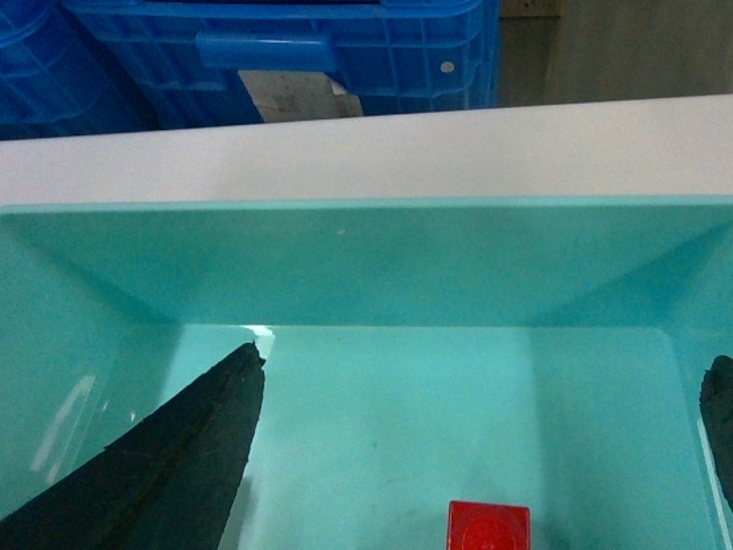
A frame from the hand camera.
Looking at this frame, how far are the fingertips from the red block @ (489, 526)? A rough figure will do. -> 4 in
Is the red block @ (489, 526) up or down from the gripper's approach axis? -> down
